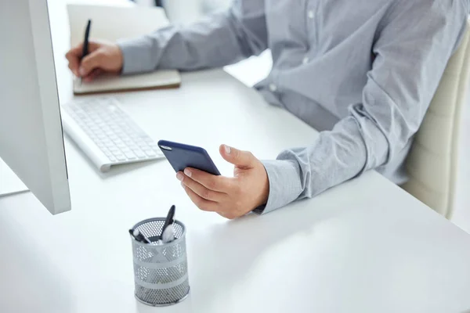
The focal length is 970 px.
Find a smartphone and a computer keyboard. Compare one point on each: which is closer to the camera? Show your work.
Smartphone: at (187, 157), depth ~ 156.3 cm
Computer keyboard: at (107, 133), depth ~ 186.9 cm
Compare the depths: 156.3 < 186.9
Closer: smartphone
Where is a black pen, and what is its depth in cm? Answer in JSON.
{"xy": [85, 42], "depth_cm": 213.2}
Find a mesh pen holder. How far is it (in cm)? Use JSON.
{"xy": [160, 265], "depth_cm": 140.3}
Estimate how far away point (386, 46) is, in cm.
180.8
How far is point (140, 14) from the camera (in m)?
2.444
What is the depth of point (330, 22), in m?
1.962
